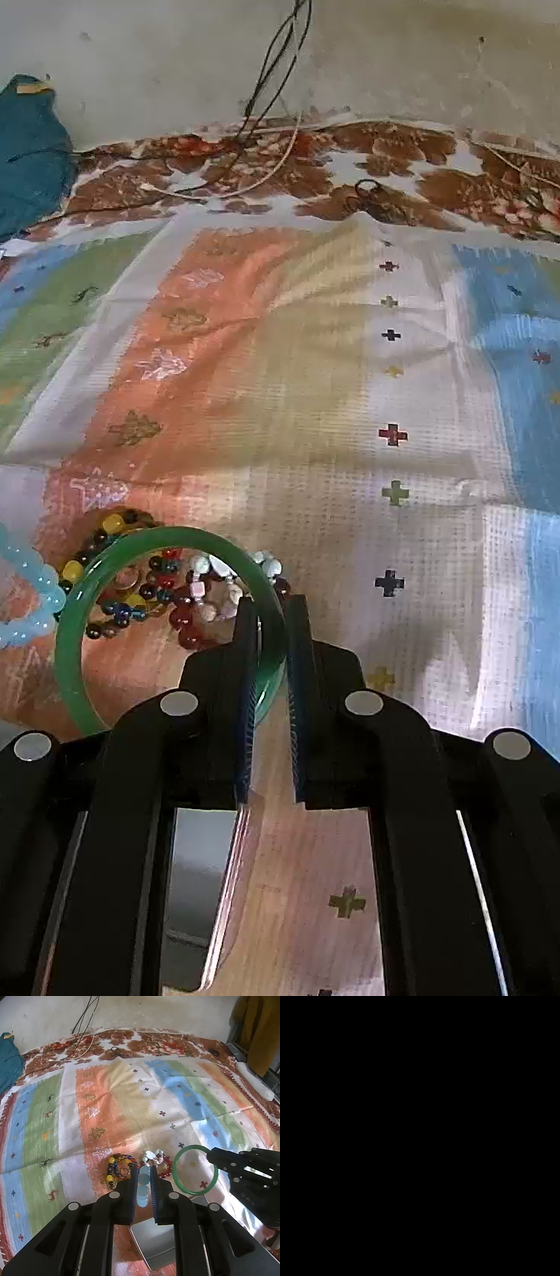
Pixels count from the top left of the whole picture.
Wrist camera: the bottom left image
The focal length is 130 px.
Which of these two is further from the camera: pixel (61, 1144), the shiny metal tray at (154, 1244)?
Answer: pixel (61, 1144)
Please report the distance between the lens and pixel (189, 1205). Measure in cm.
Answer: 6.5 cm
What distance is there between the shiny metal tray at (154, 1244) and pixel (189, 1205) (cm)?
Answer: 21.0 cm
